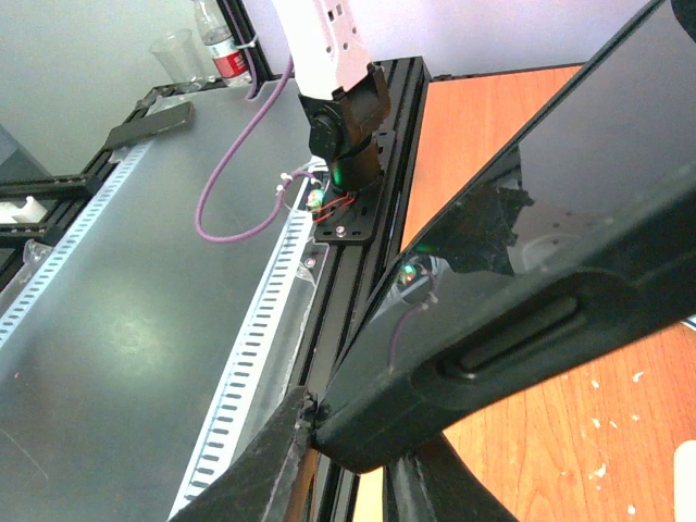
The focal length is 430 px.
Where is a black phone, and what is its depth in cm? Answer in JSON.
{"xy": [175, 116], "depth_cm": 77.1}
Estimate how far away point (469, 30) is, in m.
0.657
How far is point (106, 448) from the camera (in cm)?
40.4
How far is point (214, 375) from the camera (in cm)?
42.2
